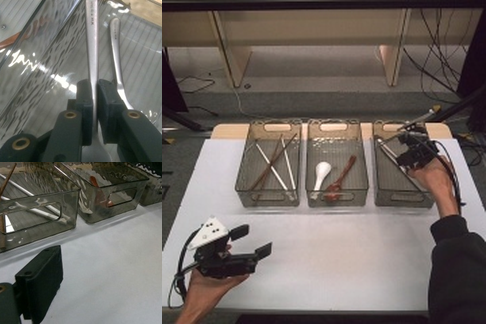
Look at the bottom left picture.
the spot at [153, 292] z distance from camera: 193 mm
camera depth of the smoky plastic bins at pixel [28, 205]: 192 mm
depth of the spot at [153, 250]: 252 mm
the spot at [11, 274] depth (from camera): 199 mm
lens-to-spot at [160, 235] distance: 285 mm
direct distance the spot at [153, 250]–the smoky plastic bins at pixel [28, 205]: 214 mm
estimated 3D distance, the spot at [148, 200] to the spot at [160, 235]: 115 mm
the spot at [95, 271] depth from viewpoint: 212 mm
